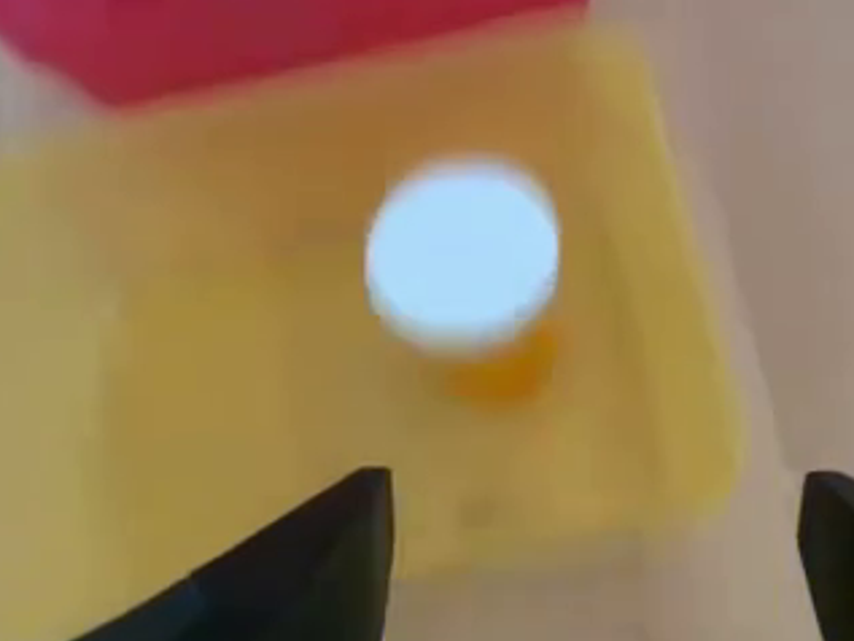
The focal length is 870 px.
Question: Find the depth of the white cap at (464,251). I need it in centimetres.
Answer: 19.9cm

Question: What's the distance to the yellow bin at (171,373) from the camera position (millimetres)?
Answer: 269mm

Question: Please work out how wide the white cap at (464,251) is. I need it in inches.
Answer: 1.7in

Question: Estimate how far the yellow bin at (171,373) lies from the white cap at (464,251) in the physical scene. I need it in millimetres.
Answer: 121mm

